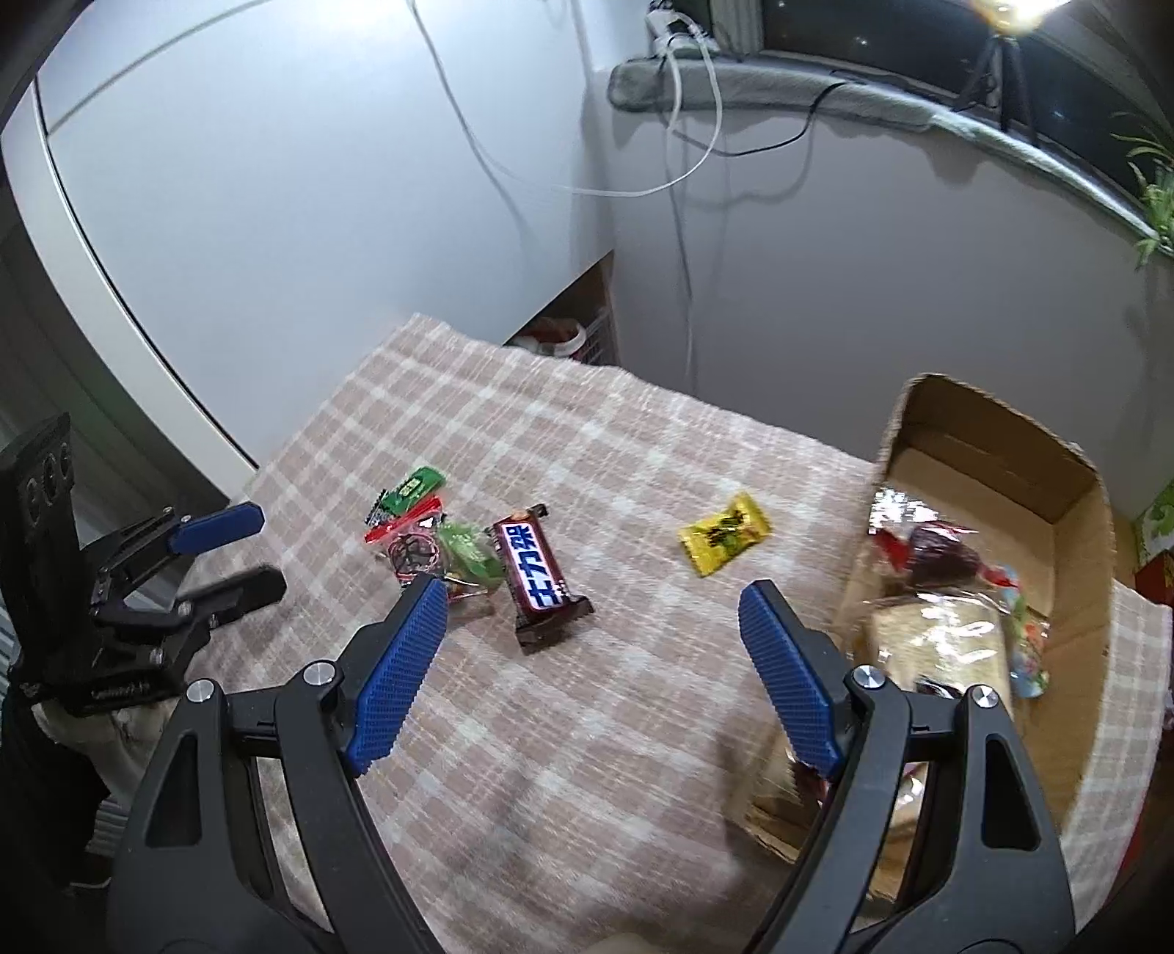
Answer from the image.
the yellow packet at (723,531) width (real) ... 2.6 cm
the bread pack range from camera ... 14.6 cm
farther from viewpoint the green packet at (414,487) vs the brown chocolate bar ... the green packet
